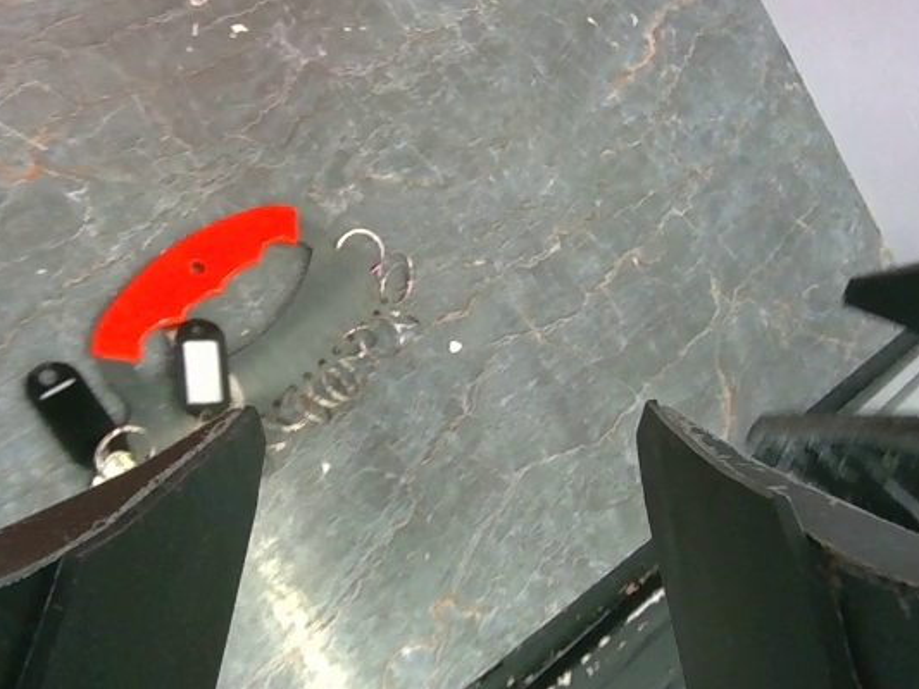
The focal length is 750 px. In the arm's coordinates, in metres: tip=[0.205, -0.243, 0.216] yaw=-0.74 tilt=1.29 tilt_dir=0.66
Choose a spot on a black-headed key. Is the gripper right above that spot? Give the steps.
Black-headed key: pixel (68, 405)
Going straight down, the gripper lands at: (219, 527)
Offset right in the picture ~ -0.065 m
Offset up in the picture ~ 0.045 m
Picture right, in the arm's axes = (cos(yaw), sin(yaw)) = (cos(-0.74), sin(-0.74)) = (0.738, -0.674)
Picture up, in the arm's axes = (-sin(yaw), cos(yaw)) = (0.674, 0.738)
Move = offset right * picture right + offset up * picture up = -0.065 * (0.738, -0.674) + 0.045 * (0.674, 0.738) = (-0.018, 0.077) m
New position = tip + move = (0.205, -0.243) + (-0.018, 0.077) = (0.187, -0.166) m
Distance to move = sqrt((-0.018)**2 + 0.077**2) = 0.079 m
Lined up (within 0.02 m)? 0.079 >= 0.02, so no
